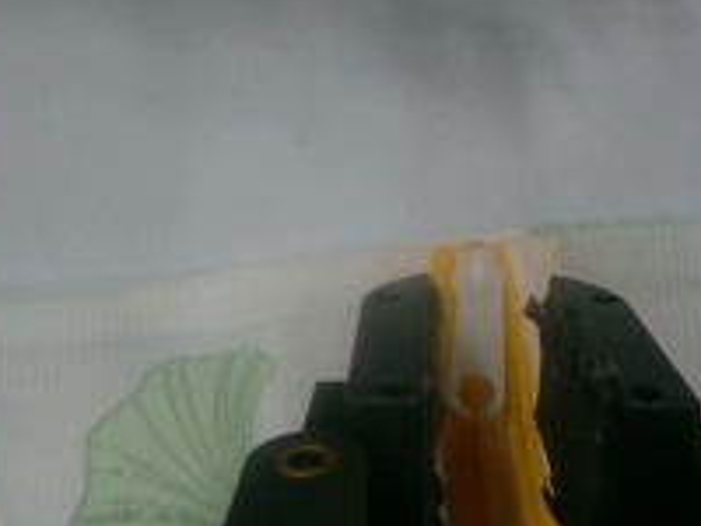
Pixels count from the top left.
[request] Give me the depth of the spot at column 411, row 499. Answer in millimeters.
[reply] In camera coordinates, the spot at column 411, row 499 has a depth of 72 mm.
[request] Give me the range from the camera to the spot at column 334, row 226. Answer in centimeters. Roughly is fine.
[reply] From the viewpoint of this photo, the spot at column 334, row 226 is 12 cm away.
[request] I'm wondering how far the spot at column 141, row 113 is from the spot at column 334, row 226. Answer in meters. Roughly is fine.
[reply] The spot at column 141, row 113 lies at a distance from the spot at column 334, row 226 of about 0.06 m.
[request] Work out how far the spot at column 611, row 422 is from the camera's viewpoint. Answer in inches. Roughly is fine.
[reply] The distance between the lens and the spot at column 611, row 422 is 3 in.
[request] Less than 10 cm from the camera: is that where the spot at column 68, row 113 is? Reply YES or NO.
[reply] NO
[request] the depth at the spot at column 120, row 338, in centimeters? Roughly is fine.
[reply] In camera coordinates, the spot at column 120, row 338 has a depth of 11 cm.
